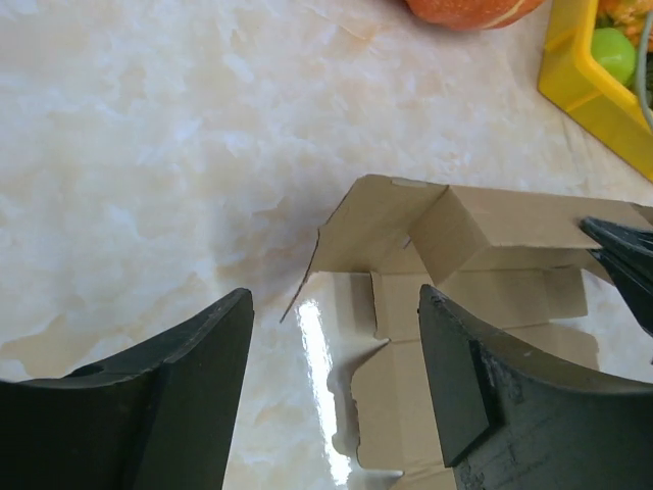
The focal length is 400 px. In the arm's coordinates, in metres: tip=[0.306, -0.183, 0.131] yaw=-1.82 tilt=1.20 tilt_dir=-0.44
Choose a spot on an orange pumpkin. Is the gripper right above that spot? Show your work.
Orange pumpkin: at (456, 14)
Going straight down, the gripper lands at: (255, 323)
Error right in the picture ≈ 0.140 m
Error up in the picture ≈ 0.249 m
Picture right, in the arm's axes = (cos(yaw), sin(yaw)) = (cos(-1.82), sin(-1.82)) = (-0.247, -0.969)
Picture up, in the arm's axes = (-sin(yaw), cos(yaw)) = (0.969, -0.247)
Move = error right × picture right + error up × picture up = 0.140 × (-0.247, -0.969) + 0.249 × (0.969, -0.247) = (0.207, -0.197) m
New position = tip + move = (0.306, -0.183) + (0.207, -0.197) = (0.513, -0.380) m
Length of the move = √(0.207² + (-0.197)²) = 0.286 m
Lined up (within 0.02 m)? 0.286 ≥ 0.02, so no
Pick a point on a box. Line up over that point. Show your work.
Box: at (420, 232)
Going straight down, the gripper lands at: (255, 323)
Error right in the picture ≈ 0.085 m
Error up in the picture ≈ 0.053 m
Picture right, in the arm's axes = (cos(yaw), sin(yaw)) = (cos(-1.82), sin(-1.82)) = (-0.247, -0.969)
Picture up, in the arm's axes = (-sin(yaw), cos(yaw)) = (0.969, -0.247)
Move = error right × picture right + error up × picture up = 0.085 × (-0.247, -0.969) + 0.053 × (0.969, -0.247) = (0.030, -0.095) m
New position = tip + move = (0.306, -0.183) + (0.030, -0.095) = (0.336, -0.278) m
Length of the move = √(0.030² + (-0.095)²) = 0.100 m
Lined up before moving (within 0.02 m)? 0.100 ≥ 0.02, so no
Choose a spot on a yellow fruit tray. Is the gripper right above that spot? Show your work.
Yellow fruit tray: at (574, 82)
Going straight down, the gripper lands at: (255, 323)
Error right in the picture ≈ 0.298 m
Error up in the picture ≈ 0.242 m
Picture right, in the arm's axes = (cos(yaw), sin(yaw)) = (cos(-1.82), sin(-1.82)) = (-0.247, -0.969)
Picture up, in the arm's axes = (-sin(yaw), cos(yaw)) = (0.969, -0.247)
Move = error right × picture right + error up × picture up = 0.298 × (-0.247, -0.969) + 0.242 × (0.969, -0.247) = (0.161, -0.349) m
New position = tip + move = (0.306, -0.183) + (0.161, -0.349) = (0.467, -0.532) m
Length of the move = √(0.161² + (-0.349)²) = 0.384 m
Lined up (within 0.02 m)? 0.384 ≥ 0.02, so no
